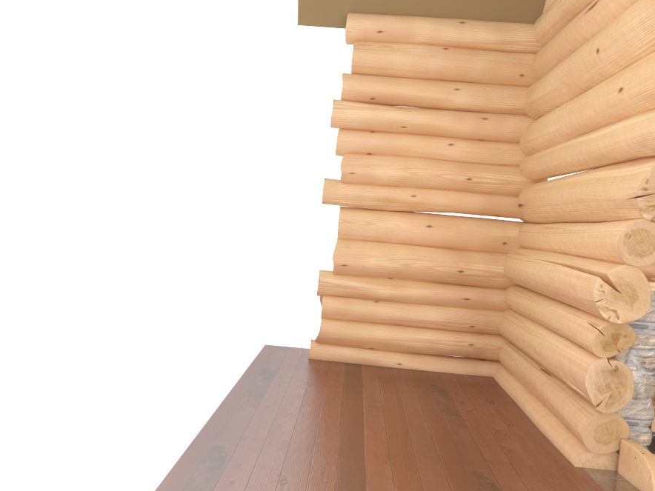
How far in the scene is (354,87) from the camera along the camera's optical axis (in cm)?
809

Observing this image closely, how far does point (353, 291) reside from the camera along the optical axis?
8.29m

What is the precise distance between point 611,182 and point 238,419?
12.0 ft

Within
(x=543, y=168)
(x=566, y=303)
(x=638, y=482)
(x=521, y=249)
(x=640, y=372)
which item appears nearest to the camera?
(x=638, y=482)

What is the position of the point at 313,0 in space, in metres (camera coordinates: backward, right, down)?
(-8.12, -0.17, -3.04)

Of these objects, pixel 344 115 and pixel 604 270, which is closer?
pixel 604 270

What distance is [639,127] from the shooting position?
464 cm

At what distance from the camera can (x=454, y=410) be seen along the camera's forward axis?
653 cm

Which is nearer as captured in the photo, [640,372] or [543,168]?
[640,372]

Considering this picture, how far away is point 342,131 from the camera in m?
8.24

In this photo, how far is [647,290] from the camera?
507 cm

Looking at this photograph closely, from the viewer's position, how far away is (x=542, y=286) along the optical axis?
6.43 meters

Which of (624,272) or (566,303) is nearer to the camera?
(624,272)

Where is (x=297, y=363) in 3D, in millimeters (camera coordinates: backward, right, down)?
(-8074, -368, 1447)

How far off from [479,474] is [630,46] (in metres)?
3.43

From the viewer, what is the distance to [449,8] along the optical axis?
8.04 m

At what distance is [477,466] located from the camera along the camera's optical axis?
5.01 meters

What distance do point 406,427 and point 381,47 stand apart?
15.3ft

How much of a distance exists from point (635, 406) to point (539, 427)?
112cm

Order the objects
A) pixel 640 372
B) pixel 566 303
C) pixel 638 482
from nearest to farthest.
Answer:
pixel 638 482, pixel 640 372, pixel 566 303

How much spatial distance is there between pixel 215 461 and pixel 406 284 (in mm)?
4159

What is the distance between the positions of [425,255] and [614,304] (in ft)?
10.8

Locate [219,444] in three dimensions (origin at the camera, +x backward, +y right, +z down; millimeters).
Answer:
(-5016, -822, 1520)
